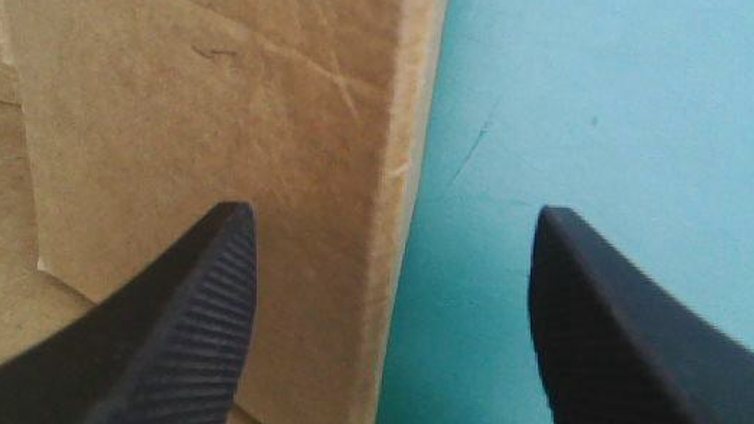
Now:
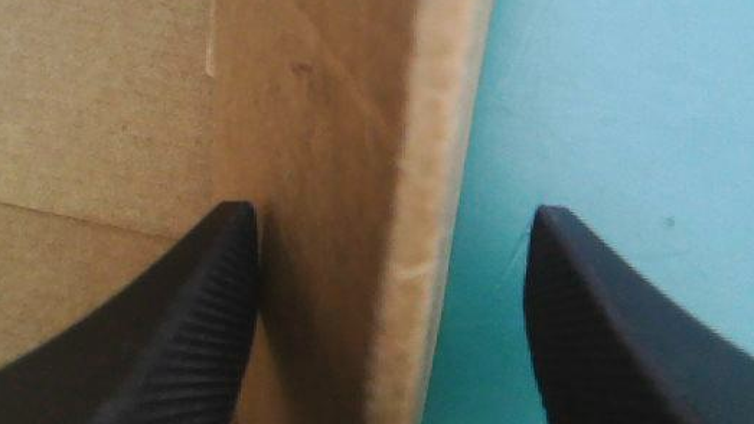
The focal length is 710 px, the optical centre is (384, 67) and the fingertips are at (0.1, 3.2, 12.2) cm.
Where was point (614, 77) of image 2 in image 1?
[553, 10]
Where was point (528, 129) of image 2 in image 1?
[484, 51]
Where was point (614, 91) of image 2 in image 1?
[553, 22]
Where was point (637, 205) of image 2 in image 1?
[570, 108]
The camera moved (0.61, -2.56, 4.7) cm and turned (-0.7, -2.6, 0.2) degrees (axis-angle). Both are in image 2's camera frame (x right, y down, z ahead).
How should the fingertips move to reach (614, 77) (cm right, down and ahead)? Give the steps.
In image 1: (553, 10)
Lens distortion: small
With the camera's turn undone = (553, 10) rotated by (0.7, 2.6, -0.2) degrees = (587, 0)
Shift in y = 0 - 77 = -77 px
Pixels from centre = 0 - 67 = -67 px
Depth = (focal length · move down - pixels from centre · move ahead) / shift = (710 · (-2.56) - (-67) · 4.7) / (-77) = (-1817.6 - (-314.9)) / (-77) = -1502.7 / (-77) = 19.5 cm
Right of the camera = (x - centre x) · depth / focal length = (614 - 384) · 19.5 / 710 = 6.3 cm
Down from the camera = (y - centre y) · depth / focal length = (77 - 67) · 19.5 / 710 = 0.3 cm
Offset = (right, down, depth) - fingertips = (6.3, 0.3, 19.5) - (0.1, 3.2, 12.2) = (6.2, -2.9, 7.3) cm
Between the fingers? no
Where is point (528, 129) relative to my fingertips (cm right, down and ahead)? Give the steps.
In image 1: (484, 51)
Lens distortion: small
With the camera's turn undone = (484, 51) rotated by (0.7, 2.6, -0.2) degrees = (517, 42)
Shift in y = 42 - 129 = -87 px
Pixels from centre = 42 - 67 = -25 px
Depth = (focal length · move down - pixels from centre · move ahead) / shift = (710 · (-2.56) - (-25) · 4.7) / (-87) = (-1817.6 - (-117.5)) / (-87) = -1700.1 / (-87) = 19.5 cm
Right of the camera = (x - centre x) · depth / focal length = (528 - 384) · 19.5 / 710 = 4.0 cm
Down from the camera = (y - centre y) · depth / focal length = (129 - 67) · 19.5 / 710 = 1.7 cm
Offset = (right, down, depth) - fingertips = (4.0, 1.7, 19.5) - (0.1, 3.2, 12.2) = (3.9, -1.5, 7.3) cm
Between the fingers? no
